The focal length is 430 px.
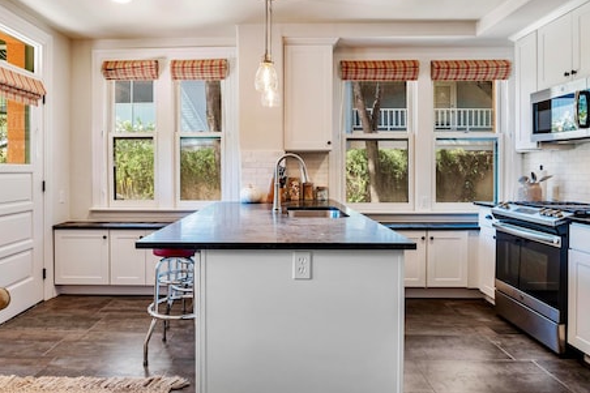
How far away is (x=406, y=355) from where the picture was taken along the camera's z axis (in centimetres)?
293

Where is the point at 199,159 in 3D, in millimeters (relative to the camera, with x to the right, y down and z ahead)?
(-1010, -385, 4461)

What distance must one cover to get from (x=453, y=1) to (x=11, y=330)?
4326 mm

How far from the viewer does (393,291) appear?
1.77m

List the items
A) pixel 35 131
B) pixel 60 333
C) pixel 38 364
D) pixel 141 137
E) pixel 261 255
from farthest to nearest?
pixel 141 137 → pixel 35 131 → pixel 60 333 → pixel 38 364 → pixel 261 255

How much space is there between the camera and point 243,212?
3080 mm

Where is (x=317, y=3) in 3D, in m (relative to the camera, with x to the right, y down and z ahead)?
(0.18, -1.59, 3.51)

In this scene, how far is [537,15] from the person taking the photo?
3.60m

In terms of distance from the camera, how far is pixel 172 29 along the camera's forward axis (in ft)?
13.3

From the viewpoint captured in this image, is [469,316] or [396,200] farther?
[396,200]

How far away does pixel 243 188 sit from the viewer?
402cm

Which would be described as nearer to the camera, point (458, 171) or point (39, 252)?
point (39, 252)

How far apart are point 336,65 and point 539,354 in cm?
298

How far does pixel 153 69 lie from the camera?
429 cm

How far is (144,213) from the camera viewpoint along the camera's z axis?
4.43 metres

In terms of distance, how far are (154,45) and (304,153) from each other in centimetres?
191

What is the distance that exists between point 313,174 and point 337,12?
1.54 m

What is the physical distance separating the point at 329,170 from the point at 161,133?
1.78m

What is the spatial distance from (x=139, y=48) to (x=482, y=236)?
12.5ft

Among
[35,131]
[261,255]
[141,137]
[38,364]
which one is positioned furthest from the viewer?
[141,137]

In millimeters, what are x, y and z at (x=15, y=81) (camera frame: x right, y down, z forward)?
(-2262, -927, 3318)

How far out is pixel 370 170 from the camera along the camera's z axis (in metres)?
4.55

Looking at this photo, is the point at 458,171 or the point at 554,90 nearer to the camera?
the point at 554,90
